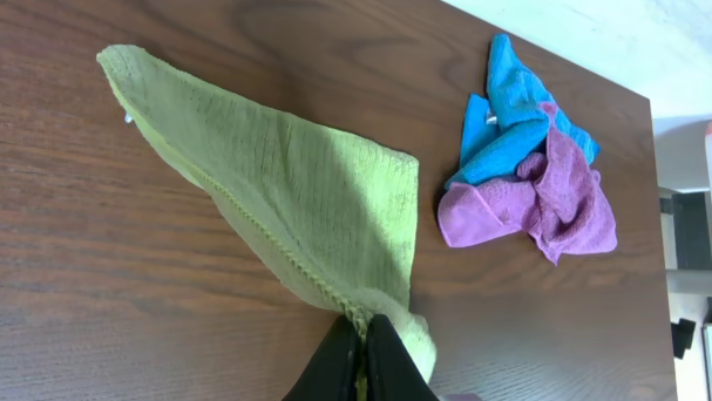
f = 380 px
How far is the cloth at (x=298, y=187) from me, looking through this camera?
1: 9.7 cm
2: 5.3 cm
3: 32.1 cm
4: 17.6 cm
3
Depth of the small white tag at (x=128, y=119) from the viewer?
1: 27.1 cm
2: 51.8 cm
1
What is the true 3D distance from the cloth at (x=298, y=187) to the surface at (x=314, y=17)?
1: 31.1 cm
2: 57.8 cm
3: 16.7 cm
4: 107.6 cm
3
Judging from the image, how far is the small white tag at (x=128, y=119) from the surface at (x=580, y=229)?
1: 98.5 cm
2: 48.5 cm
2
